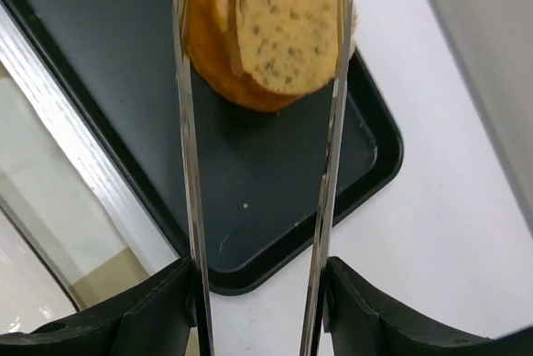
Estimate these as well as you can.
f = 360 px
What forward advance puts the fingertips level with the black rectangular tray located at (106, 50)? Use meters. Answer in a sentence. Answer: To be level with the black rectangular tray located at (106, 50), the gripper must still advance 0.191 meters.
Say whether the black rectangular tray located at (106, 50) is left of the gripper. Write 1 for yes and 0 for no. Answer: 1
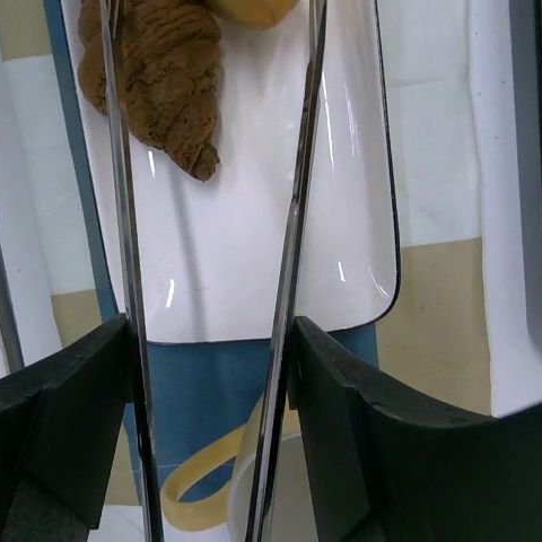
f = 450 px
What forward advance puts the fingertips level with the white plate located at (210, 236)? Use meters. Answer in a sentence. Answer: To be level with the white plate located at (210, 236), the gripper must still advance 0.089 meters.
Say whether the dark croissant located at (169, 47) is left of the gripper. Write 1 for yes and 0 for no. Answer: 1
